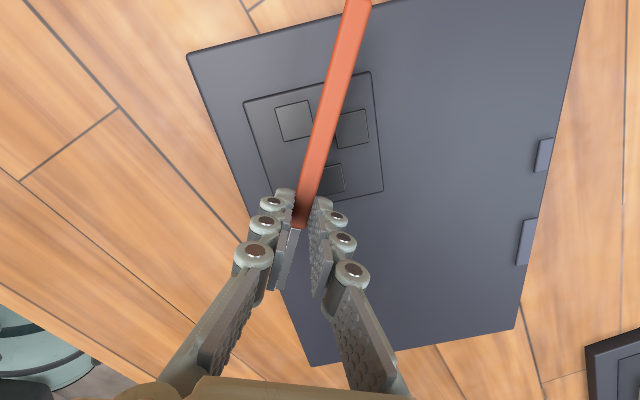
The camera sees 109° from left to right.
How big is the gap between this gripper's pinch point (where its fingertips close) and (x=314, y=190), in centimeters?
2.2

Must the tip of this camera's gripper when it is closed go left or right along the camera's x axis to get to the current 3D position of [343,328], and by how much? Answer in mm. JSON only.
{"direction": "right", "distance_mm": 21}

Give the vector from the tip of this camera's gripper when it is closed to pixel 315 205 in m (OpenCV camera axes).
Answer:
(0.009, -0.009, 0.002)

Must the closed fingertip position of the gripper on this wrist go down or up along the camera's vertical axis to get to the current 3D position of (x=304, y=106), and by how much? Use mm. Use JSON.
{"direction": "up", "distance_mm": 80}

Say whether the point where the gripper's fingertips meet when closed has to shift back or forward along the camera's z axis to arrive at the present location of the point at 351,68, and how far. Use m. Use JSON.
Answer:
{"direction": "back", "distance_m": 0.020}

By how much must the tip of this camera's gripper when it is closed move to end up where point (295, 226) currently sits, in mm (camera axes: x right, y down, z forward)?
(-6, 7, 17)

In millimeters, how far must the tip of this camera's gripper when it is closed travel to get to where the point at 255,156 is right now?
76

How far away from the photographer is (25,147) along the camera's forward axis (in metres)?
0.186

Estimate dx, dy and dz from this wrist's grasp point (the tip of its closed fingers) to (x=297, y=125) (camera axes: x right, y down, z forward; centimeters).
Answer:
(-0.5, -6.8, 2.4)

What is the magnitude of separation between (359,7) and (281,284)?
0.188m

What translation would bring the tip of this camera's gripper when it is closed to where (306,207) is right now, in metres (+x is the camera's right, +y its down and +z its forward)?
(0.003, -0.007, 0.011)

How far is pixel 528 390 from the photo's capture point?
390mm

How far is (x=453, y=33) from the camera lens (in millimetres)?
162

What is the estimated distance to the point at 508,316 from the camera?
0.964ft

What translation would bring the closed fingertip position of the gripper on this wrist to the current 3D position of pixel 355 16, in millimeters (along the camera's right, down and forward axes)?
(30, -107, -29)

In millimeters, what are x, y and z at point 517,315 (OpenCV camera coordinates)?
(262, 153, 306)

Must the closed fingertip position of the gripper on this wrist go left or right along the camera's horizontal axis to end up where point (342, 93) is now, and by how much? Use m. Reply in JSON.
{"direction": "right", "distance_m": 0.025}

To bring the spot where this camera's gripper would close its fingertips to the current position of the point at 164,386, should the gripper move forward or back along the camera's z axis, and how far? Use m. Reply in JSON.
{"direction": "back", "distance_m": 0.104}
